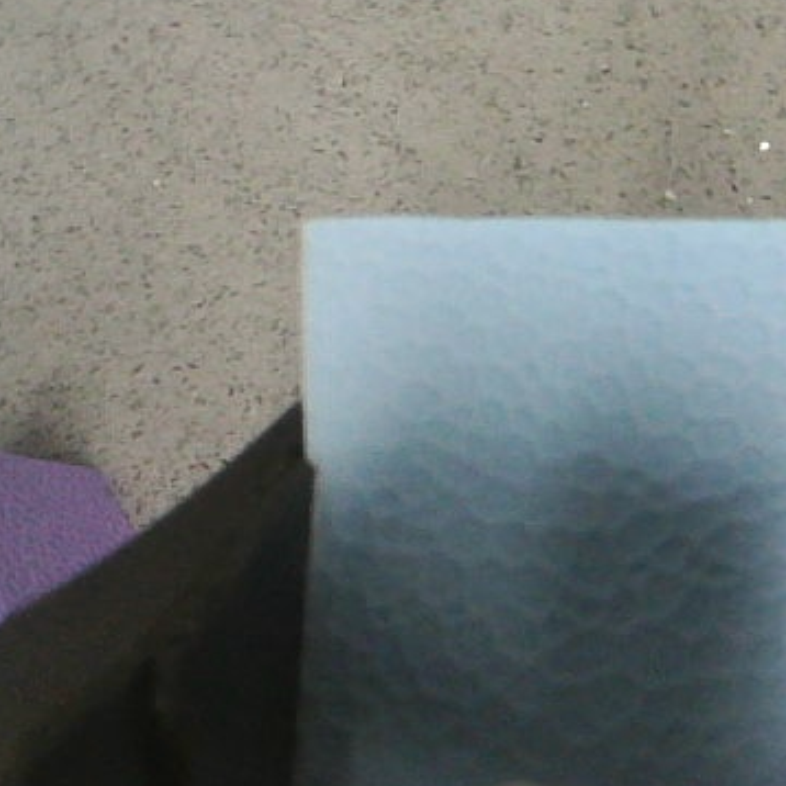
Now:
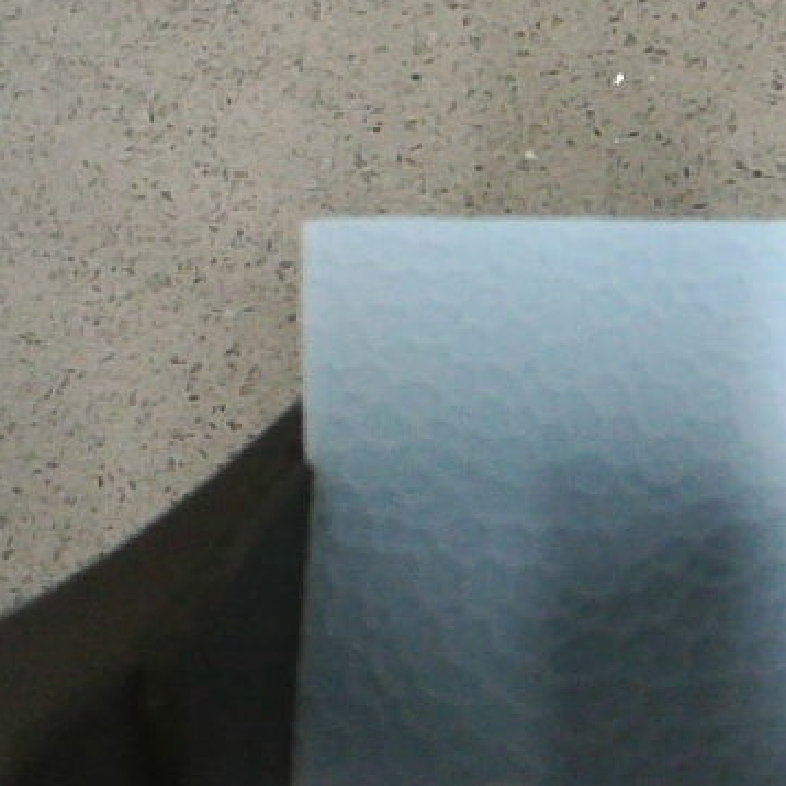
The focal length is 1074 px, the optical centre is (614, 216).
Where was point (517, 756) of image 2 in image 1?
moved
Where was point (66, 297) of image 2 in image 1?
[237, 222]
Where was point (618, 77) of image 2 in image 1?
[764, 145]
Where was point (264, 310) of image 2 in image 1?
hidden
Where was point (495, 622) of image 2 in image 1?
moved
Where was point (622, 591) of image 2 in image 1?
moved
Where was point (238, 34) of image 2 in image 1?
[435, 28]
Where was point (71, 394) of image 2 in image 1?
[223, 306]
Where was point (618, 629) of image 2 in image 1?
moved
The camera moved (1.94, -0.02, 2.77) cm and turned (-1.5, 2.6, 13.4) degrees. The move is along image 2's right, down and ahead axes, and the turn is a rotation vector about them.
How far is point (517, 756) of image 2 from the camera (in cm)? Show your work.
Match in image 1: it moved, so can't triangulate
Depth ≈ 9.4 cm
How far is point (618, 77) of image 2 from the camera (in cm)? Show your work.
Match in image 1: (764, 145)
Lens distortion: small
Without the rotation = (764, 145) rotated by (1.5, -2.6, -13.4) degrees = (692, 90)
Parallax in x = 692 - 618 = 74 px
Pixels from centre = 692 - 614 = 78 px
Depth = (focal length * move right - pixels from centre * move ahead) / parallax = (1074 * 1.94 - 78 * 2.77) / 74 = (2083.56 - 216.06) / 74 = 1867.5 / 74 = 25.2 cm
